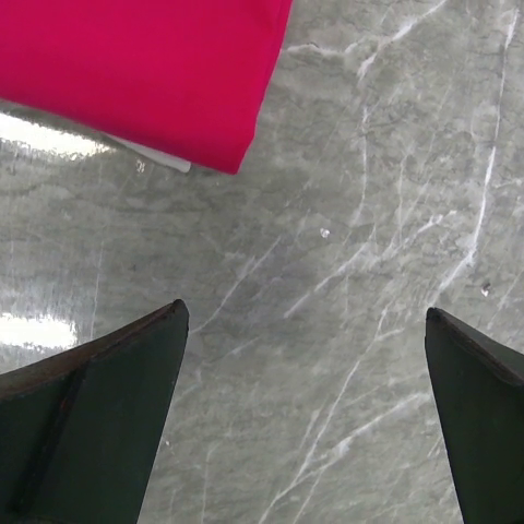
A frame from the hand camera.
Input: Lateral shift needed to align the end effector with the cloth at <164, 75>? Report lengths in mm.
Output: 61 mm to the left
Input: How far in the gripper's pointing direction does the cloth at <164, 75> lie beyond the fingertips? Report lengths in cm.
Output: 9.2 cm
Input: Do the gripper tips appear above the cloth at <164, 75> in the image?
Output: no
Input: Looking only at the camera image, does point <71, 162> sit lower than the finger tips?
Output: no
